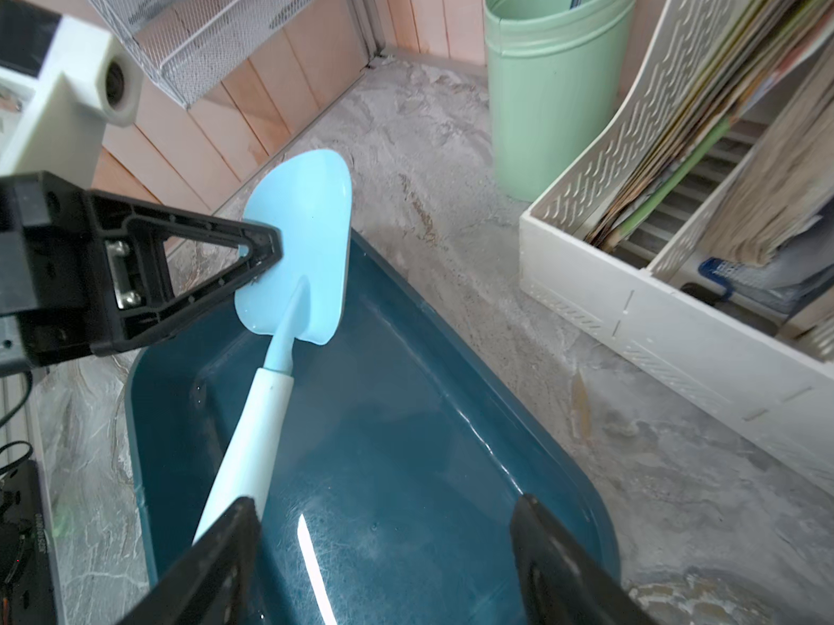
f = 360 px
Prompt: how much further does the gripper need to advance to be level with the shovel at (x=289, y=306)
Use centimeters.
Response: 10.1 centimetres.

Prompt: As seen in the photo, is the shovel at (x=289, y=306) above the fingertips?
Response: Yes.

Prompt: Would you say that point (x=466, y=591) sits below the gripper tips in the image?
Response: Yes.

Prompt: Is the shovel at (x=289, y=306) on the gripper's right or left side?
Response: Left.

